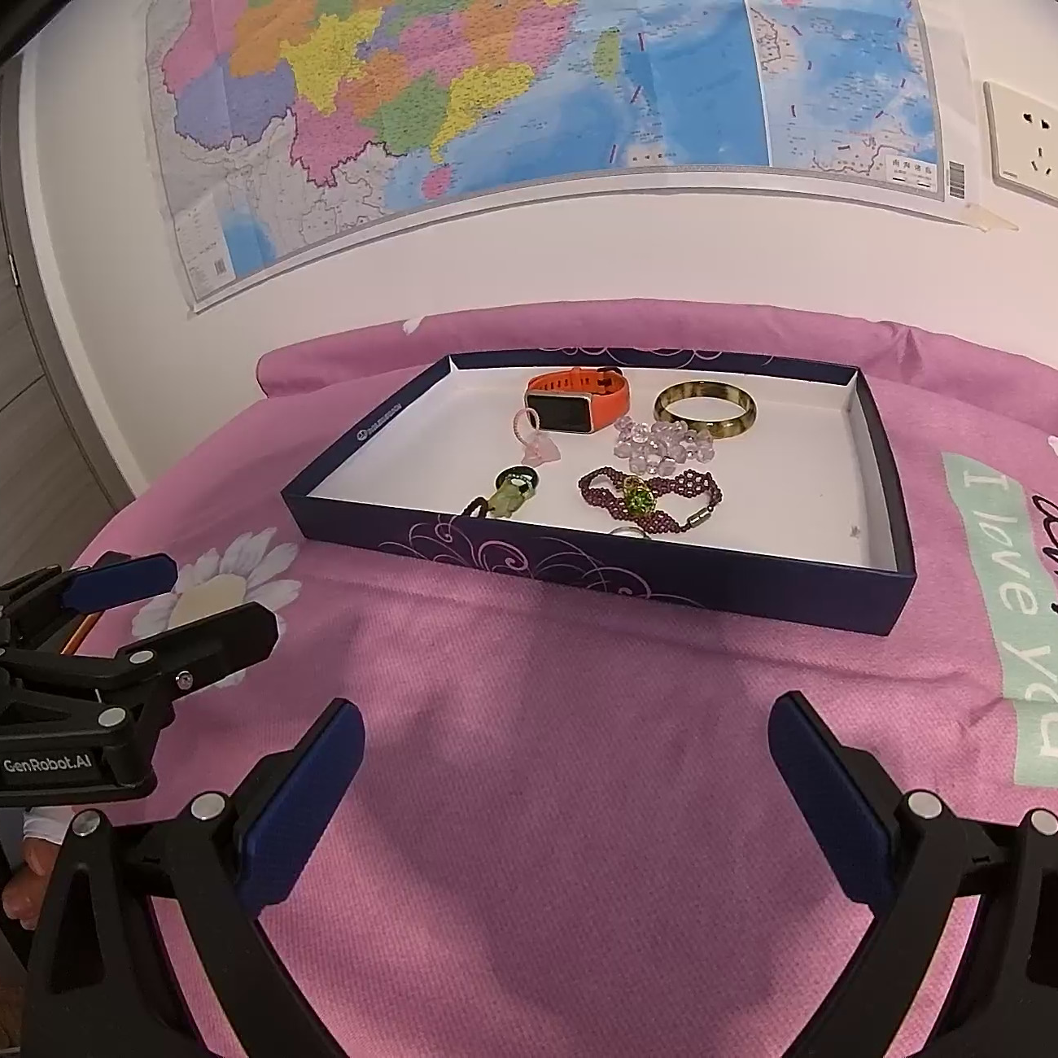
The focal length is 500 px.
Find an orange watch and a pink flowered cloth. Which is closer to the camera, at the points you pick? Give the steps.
Orange watch: pixel (581, 398), depth ≈ 27.1 cm
Pink flowered cloth: pixel (567, 854), depth ≈ 12.4 cm
Comparison: 12.4 < 27.1
Closer: pink flowered cloth
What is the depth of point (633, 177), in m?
0.29
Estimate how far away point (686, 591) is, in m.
0.18
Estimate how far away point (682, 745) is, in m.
0.14
